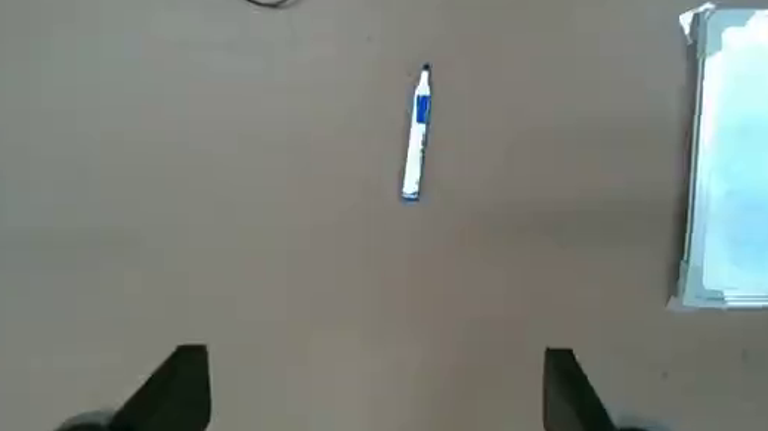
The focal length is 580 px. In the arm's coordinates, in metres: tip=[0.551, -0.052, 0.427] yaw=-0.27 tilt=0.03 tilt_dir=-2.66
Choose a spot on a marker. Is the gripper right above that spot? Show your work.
Marker: at (415, 135)
Where the gripper would land: (418, 158)
Offset right in the image ≈ -0.004 m
Offset up in the image ≈ 0.024 m
Image right, in the arm's axes = (cos(yaw), sin(yaw)) = (cos(-0.27), sin(-0.27)) = (0.964, -0.267)
Image up, in the arm's axes = (-sin(yaw), cos(yaw)) = (0.267, 0.964)
Move = offset right × image right + offset up × image up = -0.004 × (0.964, -0.267) + 0.024 × (0.267, 0.964) = (0.003, 0.024) m
Target = tip + move = (0.551, -0.052) + (0.003, 0.024) = (0.554, -0.028) m
Length of the move = √(0.003² + 0.024²) = 0.024 m
Lined up (within 0.02 m)? 0.024 ≥ 0.02, so no
